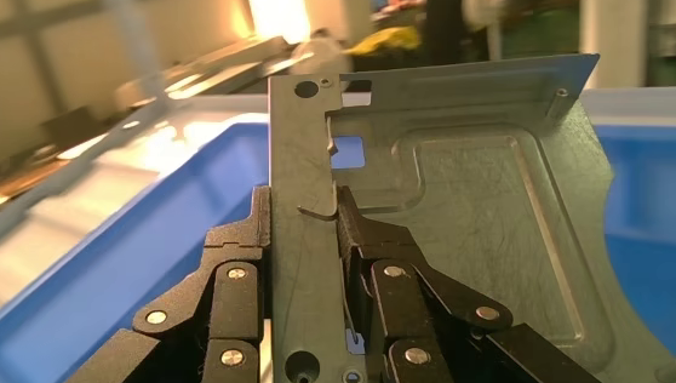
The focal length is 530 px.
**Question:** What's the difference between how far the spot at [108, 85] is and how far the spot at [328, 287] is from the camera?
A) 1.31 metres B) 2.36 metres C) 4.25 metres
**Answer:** B) 2.36 metres

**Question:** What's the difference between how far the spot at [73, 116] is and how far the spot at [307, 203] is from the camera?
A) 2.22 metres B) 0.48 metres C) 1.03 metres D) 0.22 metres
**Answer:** A) 2.22 metres

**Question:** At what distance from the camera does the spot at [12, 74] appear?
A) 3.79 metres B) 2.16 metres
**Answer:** B) 2.16 metres

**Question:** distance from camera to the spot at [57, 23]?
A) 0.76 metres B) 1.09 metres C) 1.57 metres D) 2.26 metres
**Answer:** D) 2.26 metres

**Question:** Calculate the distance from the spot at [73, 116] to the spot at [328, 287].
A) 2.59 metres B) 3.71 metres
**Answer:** A) 2.59 metres

